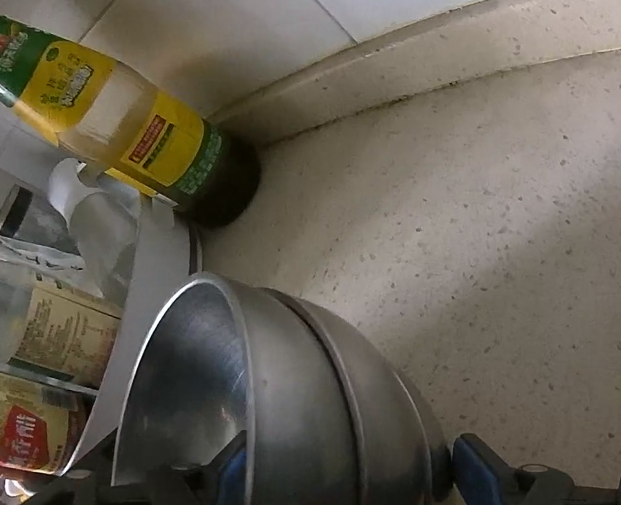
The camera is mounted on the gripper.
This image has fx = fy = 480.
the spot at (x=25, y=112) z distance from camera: 25 centimetres.
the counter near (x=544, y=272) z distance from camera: 18 centimetres.
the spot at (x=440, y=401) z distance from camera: 19 centimetres.
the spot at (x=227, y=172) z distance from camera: 33 centimetres.
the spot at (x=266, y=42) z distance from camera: 29 centimetres.
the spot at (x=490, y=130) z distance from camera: 23 centimetres.
